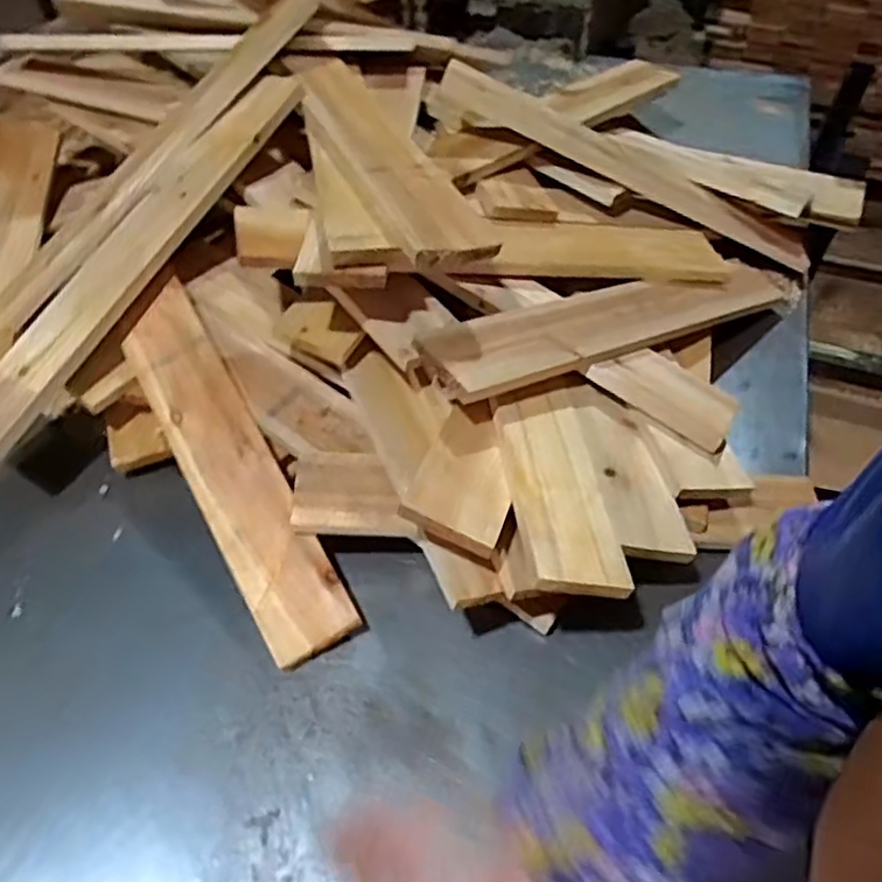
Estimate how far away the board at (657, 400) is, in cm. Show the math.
Edge pixels: (590, 366), (723, 449)
Real size: about 15.1 cm
Apparent size = sqrt((723 - 590)^2 + (449 - 366)^2) = 157 px
Focal length: about 720 px
Distance = focal length * real size / apparent size = 720 * 15.1 / 157 = 69.2 cm
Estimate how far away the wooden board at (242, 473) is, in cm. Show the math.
Edge pixels: (150, 302), (324, 650)
Real size: about 36.0 cm
Apparent size = sqrt((324 - 150)^2 + (650 - 302)^2) = 389 px
Distance = focal length * real size / apparent size = 720 * 36.0 / 389 = 66.6 cm
